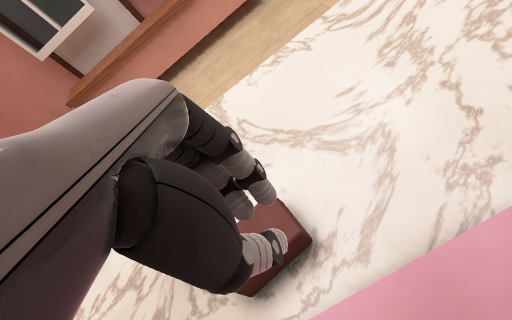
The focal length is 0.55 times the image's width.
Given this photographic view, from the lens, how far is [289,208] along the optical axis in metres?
0.512

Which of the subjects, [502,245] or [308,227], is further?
[308,227]

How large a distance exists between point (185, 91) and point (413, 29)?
2435 millimetres

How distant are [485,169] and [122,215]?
44.9cm

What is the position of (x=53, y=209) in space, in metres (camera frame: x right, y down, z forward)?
(-0.052, 0.013, 0.073)

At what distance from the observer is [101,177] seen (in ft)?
0.287

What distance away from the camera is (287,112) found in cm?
64.4

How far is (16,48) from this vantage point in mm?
2757

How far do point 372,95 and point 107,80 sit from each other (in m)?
2.902

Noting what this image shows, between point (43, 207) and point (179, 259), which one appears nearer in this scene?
point (43, 207)

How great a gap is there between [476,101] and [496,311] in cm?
29.1

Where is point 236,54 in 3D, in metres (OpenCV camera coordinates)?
(-0.175, -0.948, 2.579)

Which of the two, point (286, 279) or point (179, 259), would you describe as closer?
point (179, 259)

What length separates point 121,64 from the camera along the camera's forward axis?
9.045 feet

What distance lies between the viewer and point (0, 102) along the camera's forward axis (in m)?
3.023

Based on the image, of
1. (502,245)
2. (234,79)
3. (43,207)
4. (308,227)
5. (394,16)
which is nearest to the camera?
(43,207)

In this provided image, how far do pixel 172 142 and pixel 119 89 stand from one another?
34 mm

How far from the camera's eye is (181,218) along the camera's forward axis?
10.4 cm

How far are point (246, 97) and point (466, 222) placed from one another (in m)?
0.551

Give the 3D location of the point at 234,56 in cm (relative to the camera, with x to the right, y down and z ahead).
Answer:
(-19.3, -93.1, 258.0)

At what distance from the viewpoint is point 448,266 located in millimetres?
331

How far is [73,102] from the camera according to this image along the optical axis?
9.207ft

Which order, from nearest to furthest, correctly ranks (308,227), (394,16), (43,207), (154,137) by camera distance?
(43,207) < (154,137) < (308,227) < (394,16)
